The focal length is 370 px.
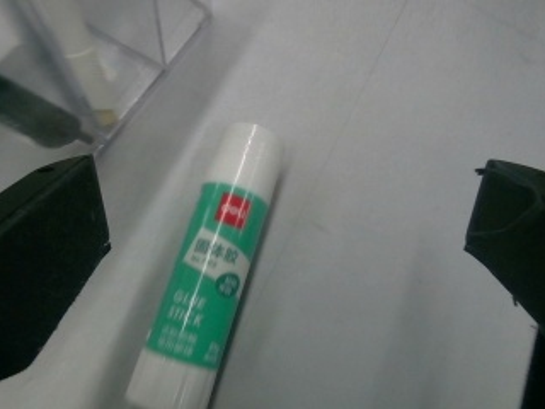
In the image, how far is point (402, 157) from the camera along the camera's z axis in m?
0.17

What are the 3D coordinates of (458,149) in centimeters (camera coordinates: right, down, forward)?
(8.8, -2.6, 17.7)

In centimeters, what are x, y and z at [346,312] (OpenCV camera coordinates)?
(2.9, 4.2, 14.4)

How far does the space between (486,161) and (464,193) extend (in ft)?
0.07

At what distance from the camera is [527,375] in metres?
0.15

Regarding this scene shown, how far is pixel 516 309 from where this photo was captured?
157mm

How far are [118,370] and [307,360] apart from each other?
67 millimetres

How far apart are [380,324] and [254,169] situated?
0.08 meters

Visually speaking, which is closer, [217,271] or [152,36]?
[217,271]

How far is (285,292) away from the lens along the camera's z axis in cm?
14.3

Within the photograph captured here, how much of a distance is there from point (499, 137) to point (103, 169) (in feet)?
0.60

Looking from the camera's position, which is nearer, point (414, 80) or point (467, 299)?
point (467, 299)

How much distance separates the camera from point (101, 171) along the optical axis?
145 millimetres

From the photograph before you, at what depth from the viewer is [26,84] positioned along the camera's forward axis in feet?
0.49

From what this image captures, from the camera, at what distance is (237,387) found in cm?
12.9

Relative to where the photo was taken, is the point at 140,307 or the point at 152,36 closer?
the point at 140,307

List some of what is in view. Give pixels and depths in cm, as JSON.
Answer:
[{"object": "holder", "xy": [29, 77], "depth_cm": 15.2}]

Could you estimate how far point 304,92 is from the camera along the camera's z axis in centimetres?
17.2
